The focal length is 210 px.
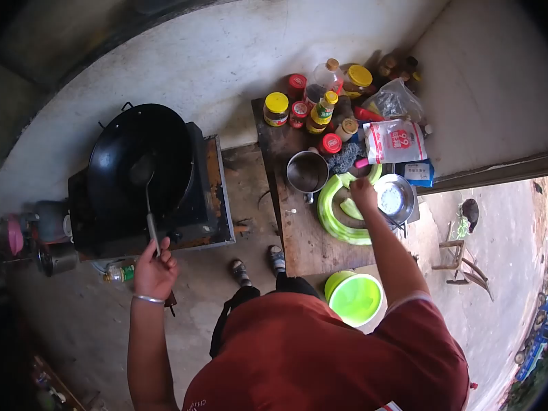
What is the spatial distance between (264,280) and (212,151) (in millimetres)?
900

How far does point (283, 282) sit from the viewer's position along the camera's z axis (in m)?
0.947

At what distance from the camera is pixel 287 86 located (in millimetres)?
716

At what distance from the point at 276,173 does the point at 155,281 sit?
20.35 inches

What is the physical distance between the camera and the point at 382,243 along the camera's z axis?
410mm

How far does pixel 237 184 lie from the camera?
1.287 m

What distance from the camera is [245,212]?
129.1cm

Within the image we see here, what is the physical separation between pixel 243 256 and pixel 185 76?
3.454 feet

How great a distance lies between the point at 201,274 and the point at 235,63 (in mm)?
1191

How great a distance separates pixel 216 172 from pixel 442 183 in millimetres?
1097

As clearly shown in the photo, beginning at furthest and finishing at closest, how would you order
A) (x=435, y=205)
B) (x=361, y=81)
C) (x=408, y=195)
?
(x=435, y=205) > (x=408, y=195) > (x=361, y=81)

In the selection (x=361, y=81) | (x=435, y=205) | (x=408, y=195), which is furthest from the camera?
(x=435, y=205)

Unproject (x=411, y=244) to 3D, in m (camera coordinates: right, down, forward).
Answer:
(1.052, 0.292, 1.331)

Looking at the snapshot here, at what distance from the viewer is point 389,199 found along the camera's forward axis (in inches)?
27.66

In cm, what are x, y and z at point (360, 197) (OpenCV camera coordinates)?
(22.4, -2.1, 51.0)

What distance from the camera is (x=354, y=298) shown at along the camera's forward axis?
1135mm

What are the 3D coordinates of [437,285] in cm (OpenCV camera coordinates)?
(143.1, 68.9, 131.4)

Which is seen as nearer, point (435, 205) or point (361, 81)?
point (361, 81)

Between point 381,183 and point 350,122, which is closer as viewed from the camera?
point 350,122

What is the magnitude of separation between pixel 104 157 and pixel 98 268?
1.030 metres

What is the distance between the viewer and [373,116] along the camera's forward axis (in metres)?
0.667

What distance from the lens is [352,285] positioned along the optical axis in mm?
1094
